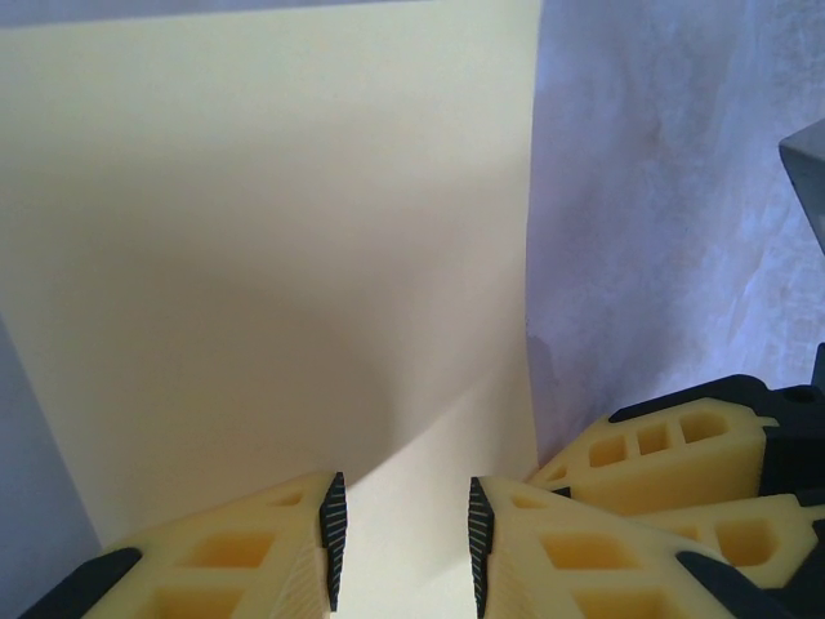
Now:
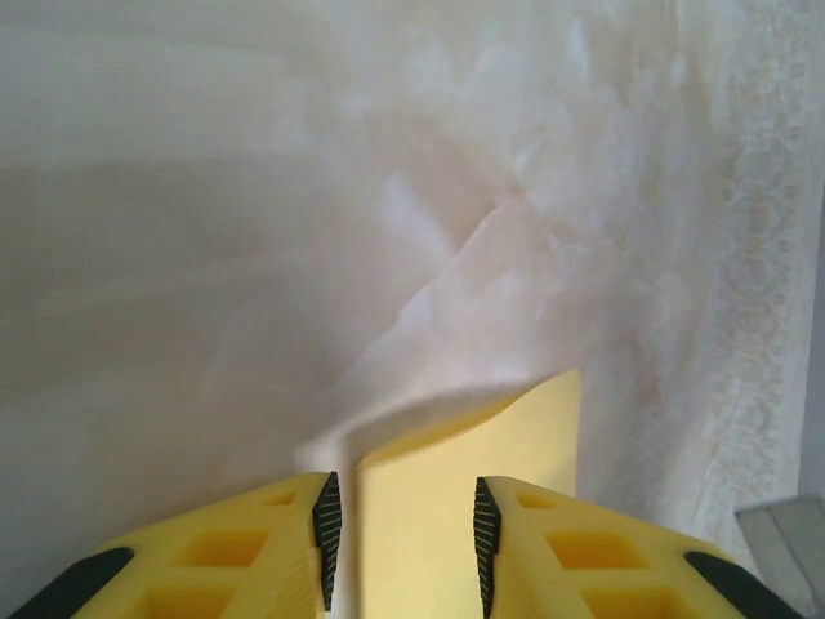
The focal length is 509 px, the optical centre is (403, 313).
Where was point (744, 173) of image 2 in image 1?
out of view
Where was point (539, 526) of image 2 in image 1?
on the gripper
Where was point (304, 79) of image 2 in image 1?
out of view
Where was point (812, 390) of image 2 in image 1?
out of view
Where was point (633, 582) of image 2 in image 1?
on the gripper
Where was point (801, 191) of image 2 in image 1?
out of view
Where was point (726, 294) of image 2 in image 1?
[768, 44]
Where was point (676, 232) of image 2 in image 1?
out of view
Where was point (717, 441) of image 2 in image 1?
[759, 251]
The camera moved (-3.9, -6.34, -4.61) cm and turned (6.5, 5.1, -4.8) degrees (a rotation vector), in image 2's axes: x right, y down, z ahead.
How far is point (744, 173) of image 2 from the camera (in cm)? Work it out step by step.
Same point in image 1: out of view, so can't triangulate
Depth ≈ 27.6 cm
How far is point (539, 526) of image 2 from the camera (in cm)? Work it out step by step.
Same point in image 1: it moves with the camera, so can't triangulate
Depth ≈ 7.0 cm
